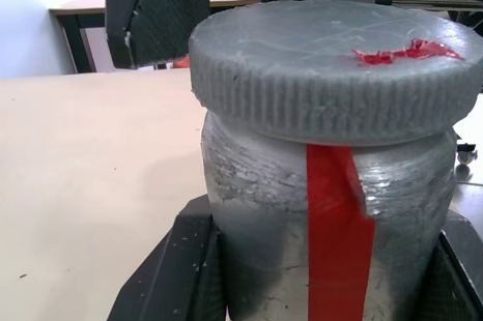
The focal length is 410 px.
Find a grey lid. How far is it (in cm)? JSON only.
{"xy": [278, 69], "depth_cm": 5.4}
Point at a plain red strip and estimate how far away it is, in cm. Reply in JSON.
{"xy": [340, 232], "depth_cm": 6.0}
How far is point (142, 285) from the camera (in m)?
0.06
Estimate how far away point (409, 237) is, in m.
0.06
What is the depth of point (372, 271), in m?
0.06
